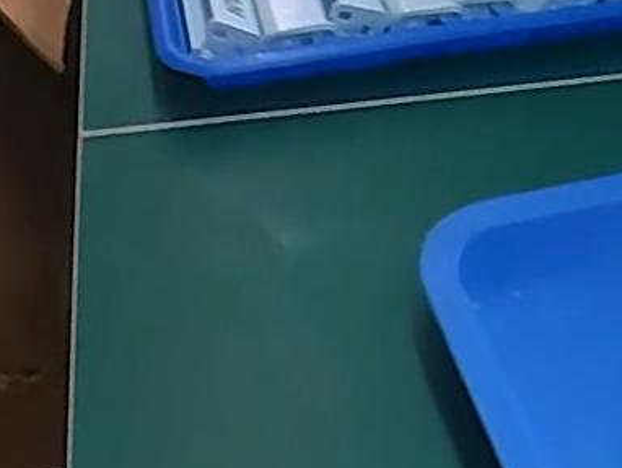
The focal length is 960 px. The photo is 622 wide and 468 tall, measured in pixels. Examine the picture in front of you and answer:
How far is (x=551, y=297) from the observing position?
38.4 centimetres

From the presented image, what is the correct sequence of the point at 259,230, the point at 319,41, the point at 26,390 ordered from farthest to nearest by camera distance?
the point at 26,390, the point at 319,41, the point at 259,230

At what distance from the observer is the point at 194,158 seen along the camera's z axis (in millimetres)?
446

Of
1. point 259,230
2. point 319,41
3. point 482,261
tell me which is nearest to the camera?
point 482,261

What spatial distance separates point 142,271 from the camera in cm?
39.9

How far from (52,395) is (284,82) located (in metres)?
0.390

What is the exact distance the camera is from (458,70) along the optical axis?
1.574ft

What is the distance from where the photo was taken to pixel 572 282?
38.4cm

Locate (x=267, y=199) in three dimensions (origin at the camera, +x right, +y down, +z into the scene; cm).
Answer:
(-1.9, -1.5, 43.0)

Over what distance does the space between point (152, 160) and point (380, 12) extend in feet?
0.451

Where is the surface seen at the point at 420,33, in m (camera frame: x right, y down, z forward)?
(0.054, -0.098, 0.470)

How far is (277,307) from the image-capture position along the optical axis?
0.389m

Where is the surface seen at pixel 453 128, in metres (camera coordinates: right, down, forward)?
(0.070, -0.052, 0.474)

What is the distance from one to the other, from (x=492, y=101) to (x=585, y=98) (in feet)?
0.157

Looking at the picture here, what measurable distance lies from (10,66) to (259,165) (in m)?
0.221

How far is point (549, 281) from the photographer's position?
38.3 cm

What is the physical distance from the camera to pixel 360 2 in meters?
0.480

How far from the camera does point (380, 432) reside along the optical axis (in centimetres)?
34.9

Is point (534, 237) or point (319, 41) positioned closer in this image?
point (534, 237)

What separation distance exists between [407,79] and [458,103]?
0.028 metres

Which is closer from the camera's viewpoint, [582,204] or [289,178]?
[582,204]

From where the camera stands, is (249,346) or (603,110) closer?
(249,346)

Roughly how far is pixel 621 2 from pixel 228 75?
204 millimetres
